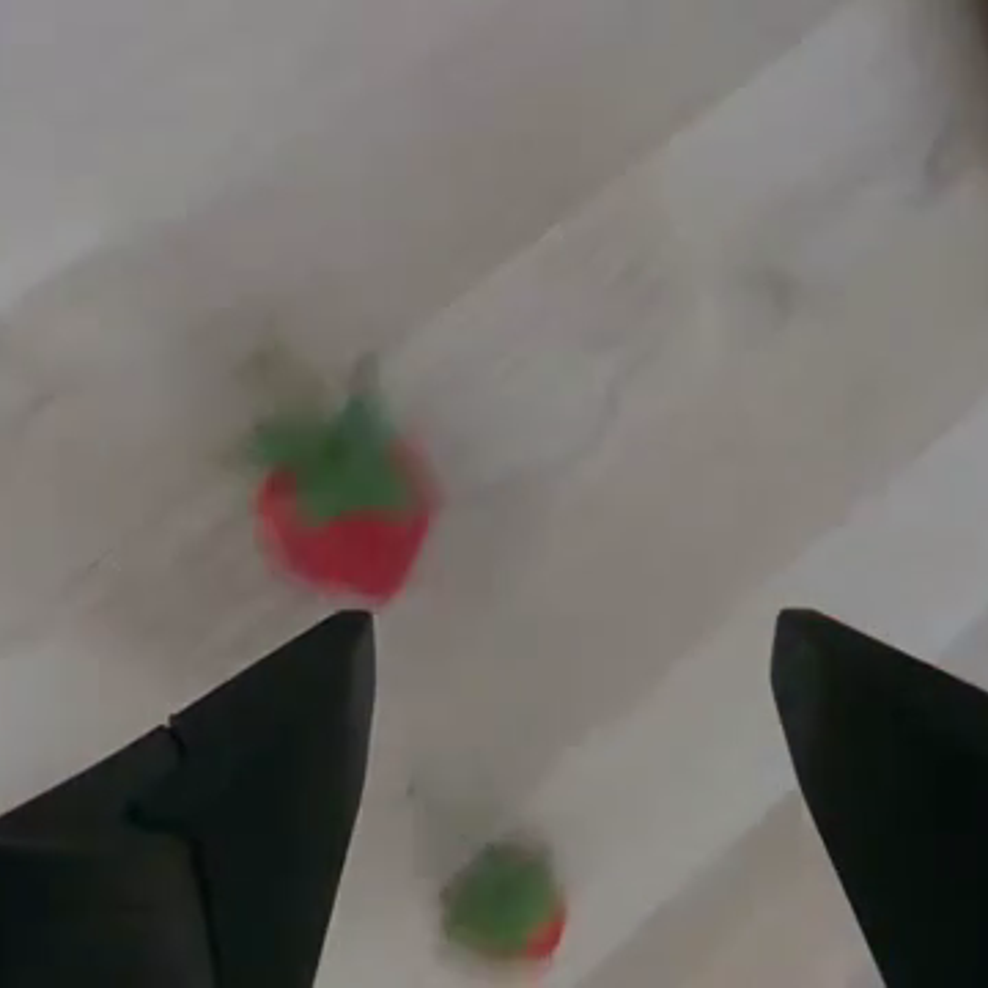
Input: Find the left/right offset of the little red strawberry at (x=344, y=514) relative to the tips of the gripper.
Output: 1.4 inches left
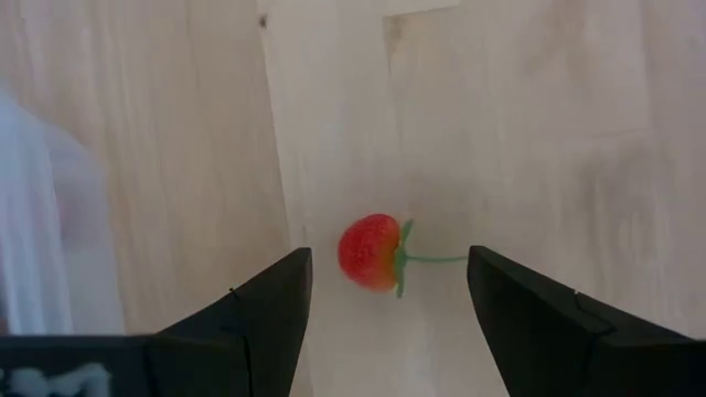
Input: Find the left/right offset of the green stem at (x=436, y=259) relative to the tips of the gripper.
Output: 0.8 inches right
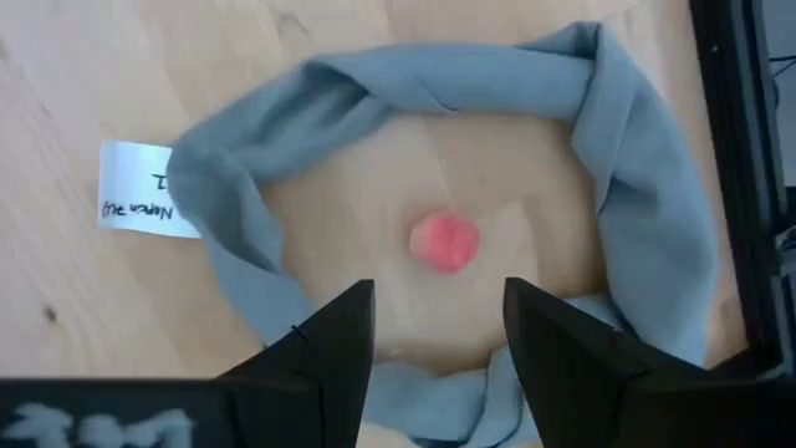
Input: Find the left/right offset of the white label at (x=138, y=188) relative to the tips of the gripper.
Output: 4.6 inches left
